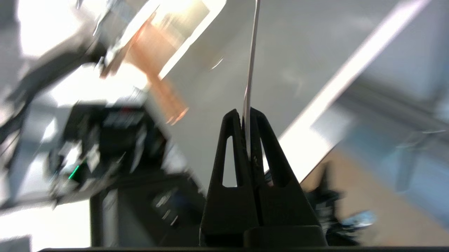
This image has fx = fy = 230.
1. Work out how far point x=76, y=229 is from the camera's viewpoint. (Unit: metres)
0.406 m
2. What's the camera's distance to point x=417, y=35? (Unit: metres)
0.390 m
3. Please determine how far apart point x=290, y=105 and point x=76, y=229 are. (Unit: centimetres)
42.8 cm
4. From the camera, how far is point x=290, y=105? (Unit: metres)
0.230 m
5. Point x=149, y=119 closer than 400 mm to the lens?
no
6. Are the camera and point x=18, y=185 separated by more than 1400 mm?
no
